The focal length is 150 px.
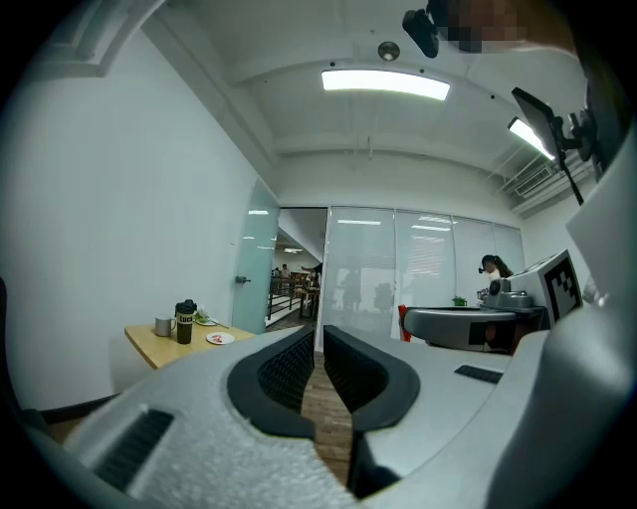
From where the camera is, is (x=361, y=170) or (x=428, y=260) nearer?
(x=428, y=260)

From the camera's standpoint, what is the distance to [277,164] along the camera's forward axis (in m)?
2.654

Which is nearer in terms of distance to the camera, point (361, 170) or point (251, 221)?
point (251, 221)

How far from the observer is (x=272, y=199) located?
2304 mm

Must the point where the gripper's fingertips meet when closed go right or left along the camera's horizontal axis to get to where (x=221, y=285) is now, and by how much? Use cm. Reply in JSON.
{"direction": "left", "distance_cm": 107.9}

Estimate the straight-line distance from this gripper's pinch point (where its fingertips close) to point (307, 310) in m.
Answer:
4.582

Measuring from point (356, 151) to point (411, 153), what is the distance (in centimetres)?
124.5

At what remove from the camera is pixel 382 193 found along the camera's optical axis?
2.378 m

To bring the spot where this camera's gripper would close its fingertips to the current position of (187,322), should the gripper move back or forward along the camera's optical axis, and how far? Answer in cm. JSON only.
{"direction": "forward", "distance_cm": 41.2}

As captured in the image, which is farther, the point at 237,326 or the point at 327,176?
the point at 327,176

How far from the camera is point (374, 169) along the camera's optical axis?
247.0 cm

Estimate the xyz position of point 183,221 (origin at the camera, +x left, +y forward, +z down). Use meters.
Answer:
(1.114, 0.975, -0.259)

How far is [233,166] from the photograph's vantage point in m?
1.435

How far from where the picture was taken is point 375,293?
2.136 meters

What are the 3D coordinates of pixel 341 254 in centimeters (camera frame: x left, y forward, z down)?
(-35.4, 231.5, 3.8)

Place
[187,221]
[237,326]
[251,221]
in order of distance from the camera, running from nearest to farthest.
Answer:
1. [187,221]
2. [237,326]
3. [251,221]

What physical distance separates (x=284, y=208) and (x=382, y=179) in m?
1.859

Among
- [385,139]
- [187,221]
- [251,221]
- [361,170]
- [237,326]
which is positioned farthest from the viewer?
[361,170]

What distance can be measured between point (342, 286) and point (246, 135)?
2.724 metres

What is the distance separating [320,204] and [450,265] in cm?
242.0

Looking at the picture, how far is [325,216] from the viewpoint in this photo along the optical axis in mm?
2994

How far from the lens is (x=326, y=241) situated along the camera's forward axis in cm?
238.6

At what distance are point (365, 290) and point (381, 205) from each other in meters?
1.422

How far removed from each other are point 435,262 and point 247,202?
115.31 inches

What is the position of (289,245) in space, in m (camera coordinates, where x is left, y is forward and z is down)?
(0.871, 4.292, -0.220)

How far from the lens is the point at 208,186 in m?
1.166

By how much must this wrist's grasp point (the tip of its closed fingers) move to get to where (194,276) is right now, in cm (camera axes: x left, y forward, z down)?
(113.3, 101.1, 16.7)
